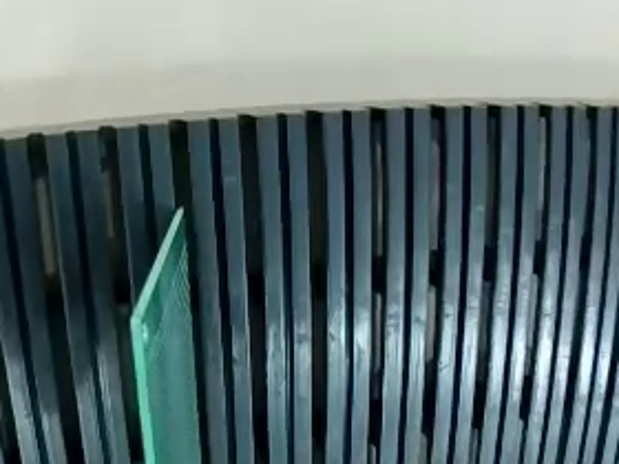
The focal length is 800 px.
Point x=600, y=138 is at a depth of 20.7 cm.
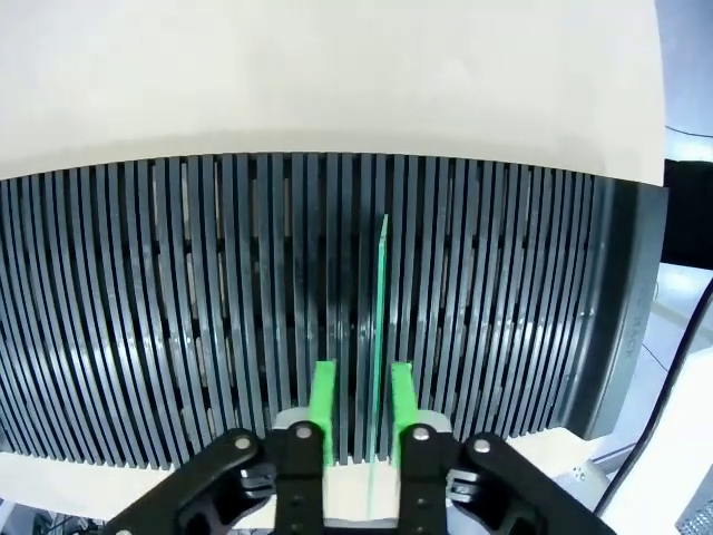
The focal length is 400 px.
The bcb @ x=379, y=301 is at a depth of 19.4 cm.
